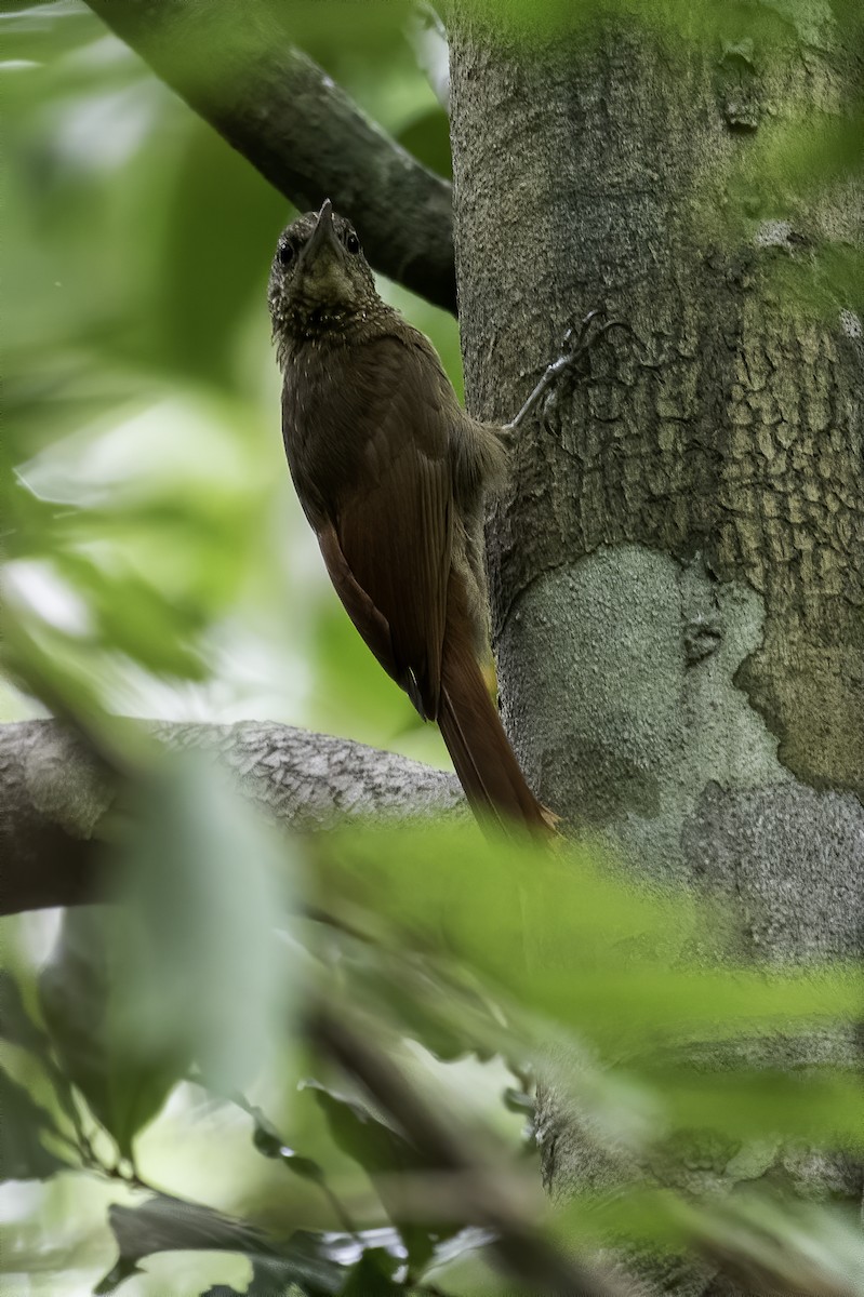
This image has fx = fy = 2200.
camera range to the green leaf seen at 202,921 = 48.2 cm
